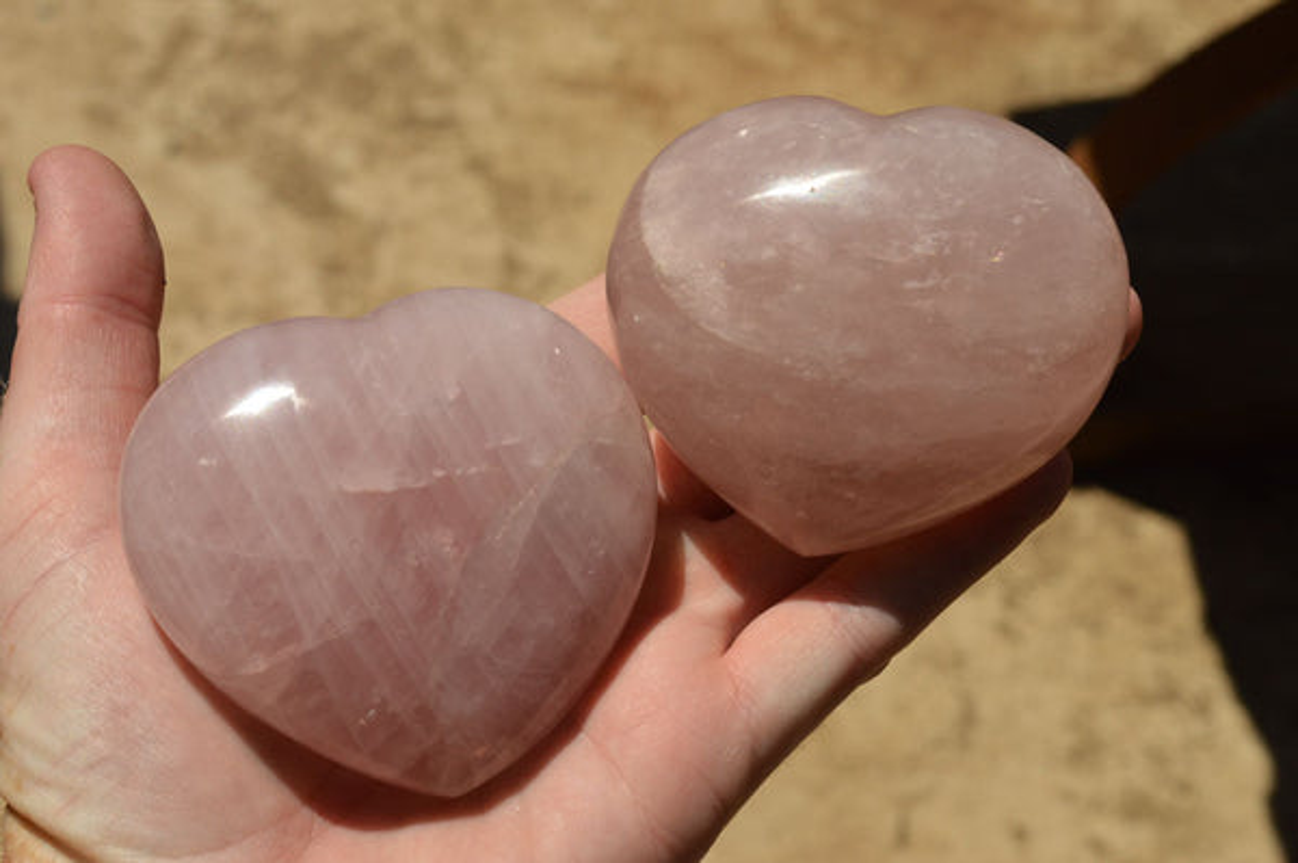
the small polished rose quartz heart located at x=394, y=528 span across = 75 mm.
